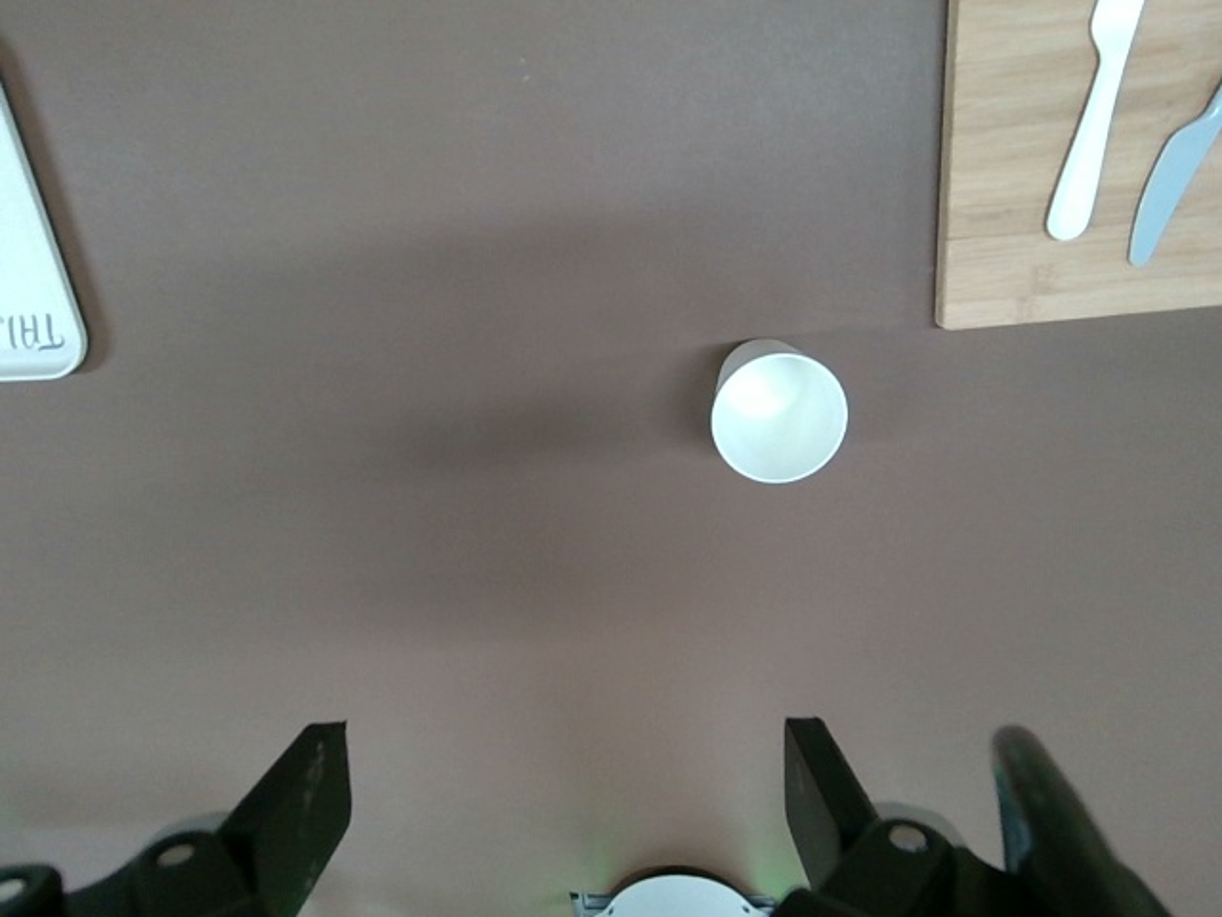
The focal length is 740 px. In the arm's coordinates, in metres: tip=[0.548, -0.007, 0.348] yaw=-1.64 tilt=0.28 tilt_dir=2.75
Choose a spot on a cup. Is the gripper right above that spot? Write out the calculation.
Cup: pixel (778, 405)
Where the gripper would land: (640, 352)
Offset right in the image ≈ 0.092 m
Offset up in the image ≈ -0.034 m
Image right, in the arm's axes = (cos(yaw), sin(yaw)) = (cos(-1.64), sin(-1.64)) = (-0.069, -0.998)
Image up, in the arm's axes = (-sin(yaw), cos(yaw)) = (0.998, -0.069)
Move = offset right × image right + offset up × image up = 0.092 × (-0.069, -0.998) + (-0.034) × (0.998, -0.069) = (-0.040, -0.089) m
New position = tip + move = (0.548, -0.007) + (-0.040, -0.089) = (0.508, -0.096) m
Length of the move = √((-0.040)² + (-0.089)²) = 0.098 m
Lined up (within 0.02 m)? 0.098 ≥ 0.02, so no
